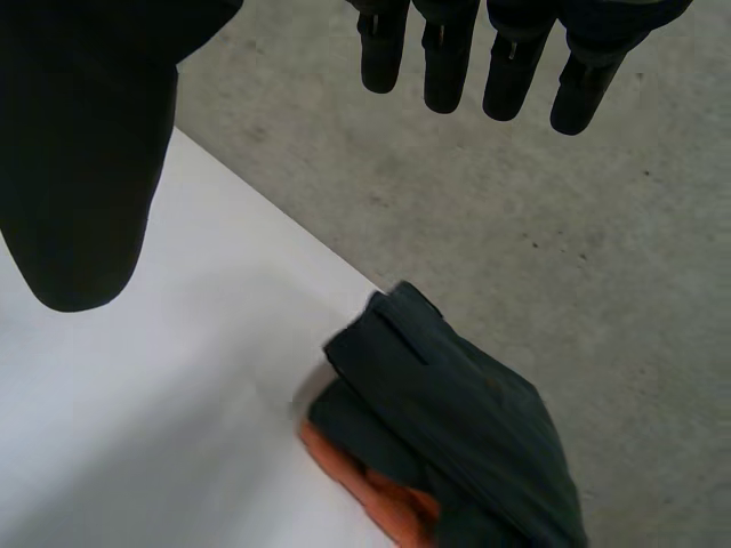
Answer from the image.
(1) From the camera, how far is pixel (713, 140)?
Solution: 61.1 cm
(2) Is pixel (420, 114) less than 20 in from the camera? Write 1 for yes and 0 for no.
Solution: 0
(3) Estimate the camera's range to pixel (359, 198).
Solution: 69.3 cm
